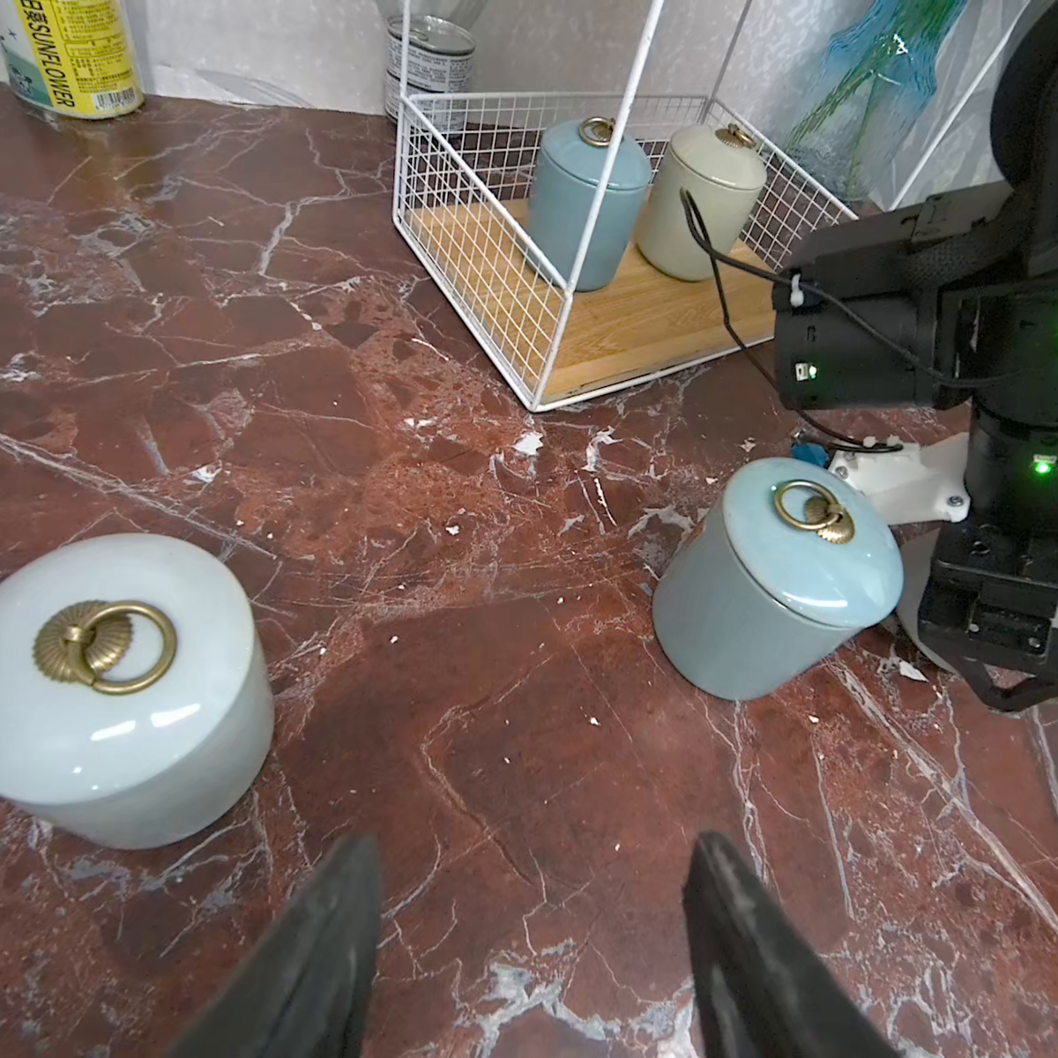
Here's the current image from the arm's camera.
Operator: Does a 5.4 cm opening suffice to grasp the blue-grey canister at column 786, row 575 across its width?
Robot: No
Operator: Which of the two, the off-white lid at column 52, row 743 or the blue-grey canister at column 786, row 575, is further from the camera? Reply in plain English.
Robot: For the off-white lid at column 52, row 743 versus the blue-grey canister at column 786, row 575, the deeper object is the blue-grey canister.
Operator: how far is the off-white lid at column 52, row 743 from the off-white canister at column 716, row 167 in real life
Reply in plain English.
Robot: Between the off-white canister at column 716, row 167 and the off-white lid at column 52, row 743, the distance is 46.3 cm.
